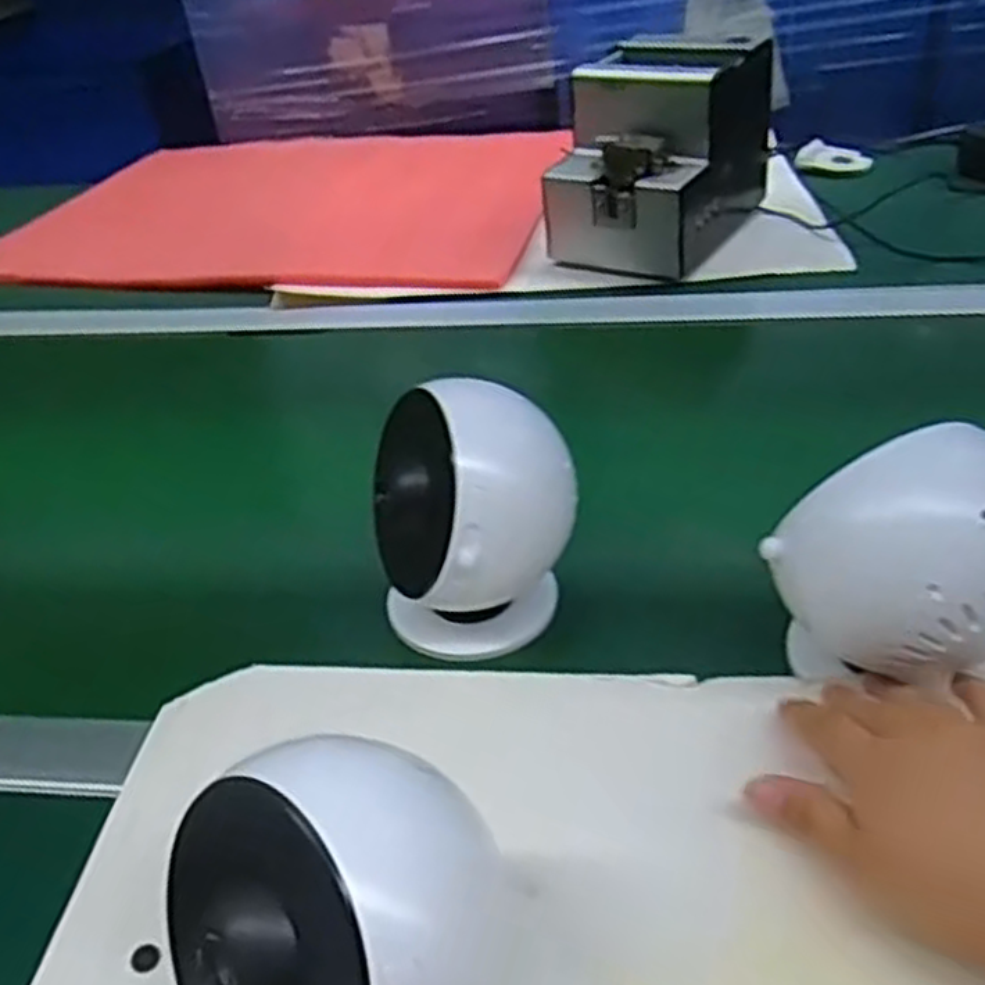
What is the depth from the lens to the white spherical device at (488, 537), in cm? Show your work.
Edges: (475, 378), (475, 660)
True size parallel to the image plane ≈ 13.5 cm
Size in the image = 660 − 378 = 282 px
Focal length ≈ 990 px
Distance from the camera = focal length × true size / size in the image = 990 × 13.5 / 282 = 47.4 cm
